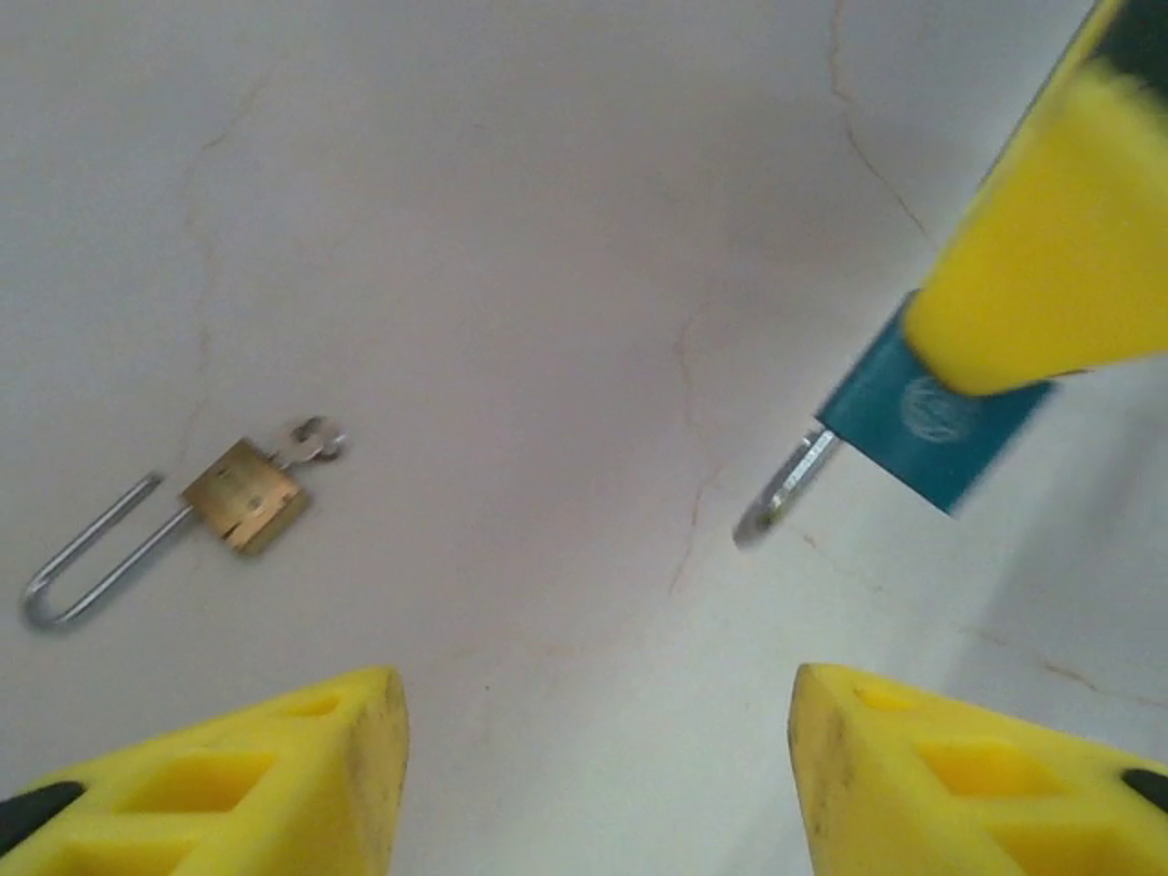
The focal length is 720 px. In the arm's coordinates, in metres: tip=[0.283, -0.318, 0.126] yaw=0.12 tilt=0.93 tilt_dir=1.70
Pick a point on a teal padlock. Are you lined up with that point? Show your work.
Teal padlock: pixel (931, 420)
Spot straight below the gripper: (606, 756)
Offset right in the image ≈ 0.050 m
Offset up in the image ≈ 0.037 m
Image right, in the arm's axes = (cos(yaw), sin(yaw)) = (cos(0.12), sin(0.12)) = (0.993, 0.120)
Image up, in the arm's axes = (-sin(yaw), cos(yaw)) = (-0.120, 0.993)
Move = offset right * image right + offset up * image up = 0.050 * (0.993, 0.120) + 0.037 * (-0.120, 0.993) = (0.045, 0.043) m
New position = tip + move = (0.283, -0.318) + (0.045, 0.043) = (0.328, -0.275) m
Distance to move = sqrt(0.045^2 + 0.043^2) = 0.062 m
Lined up (within 0.02 m)? 0.062 >= 0.02, so no
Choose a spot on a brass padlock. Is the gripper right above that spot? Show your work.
Brass padlock: pixel (241, 495)
Spot straight below the gripper: (606, 756)
Offset right in the image ≈ -0.106 m
Offset up in the image ≈ 0.071 m
Image right, in the arm's axes = (cos(yaw), sin(yaw)) = (cos(0.12), sin(0.12)) = (0.993, 0.120)
Image up, in the arm's axes = (-sin(yaw), cos(yaw)) = (-0.120, 0.993)
Move = offset right * image right + offset up * image up = -0.106 * (0.993, 0.120) + 0.071 * (-0.120, 0.993) = (-0.114, 0.058) m
New position = tip + move = (0.283, -0.318) + (-0.114, 0.058) = (0.169, -0.260) m
Distance to move = sqrt((-0.114)^2 + 0.058^2) = 0.128 m
Lined up (within 0.02 m)? 0.128 >= 0.02, so no
